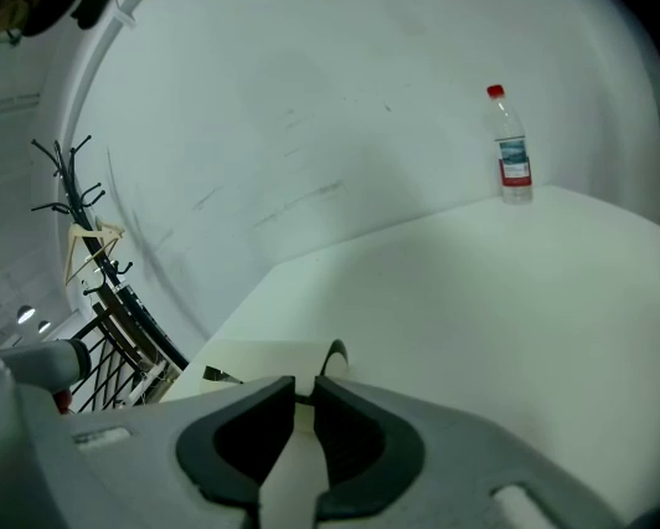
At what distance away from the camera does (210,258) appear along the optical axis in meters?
0.605

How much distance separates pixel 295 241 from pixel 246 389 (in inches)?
18.25

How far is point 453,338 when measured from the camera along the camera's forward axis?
0.154 m

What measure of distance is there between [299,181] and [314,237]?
0.492 ft

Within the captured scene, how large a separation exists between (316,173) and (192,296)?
2.498 ft

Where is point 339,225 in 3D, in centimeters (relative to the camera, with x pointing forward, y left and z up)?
(48.0, -2.5, 10.0)

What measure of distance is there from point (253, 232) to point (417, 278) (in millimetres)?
462

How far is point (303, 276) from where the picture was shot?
1.306 ft

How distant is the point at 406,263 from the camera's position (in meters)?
0.290

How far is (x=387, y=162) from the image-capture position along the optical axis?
398 mm

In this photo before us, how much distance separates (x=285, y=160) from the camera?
1.412ft

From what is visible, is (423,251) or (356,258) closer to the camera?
(423,251)

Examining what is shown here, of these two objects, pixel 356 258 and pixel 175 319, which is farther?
pixel 175 319

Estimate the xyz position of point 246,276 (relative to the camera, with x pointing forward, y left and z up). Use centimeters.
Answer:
(60.4, 28.8, -3.9)

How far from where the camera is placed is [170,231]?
0.587 metres

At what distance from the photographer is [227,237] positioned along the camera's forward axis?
0.553 meters

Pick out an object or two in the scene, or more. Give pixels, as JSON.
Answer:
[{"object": "case", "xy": [267, 352]}, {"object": "bottle", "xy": [511, 144]}]

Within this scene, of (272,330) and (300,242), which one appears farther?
(300,242)
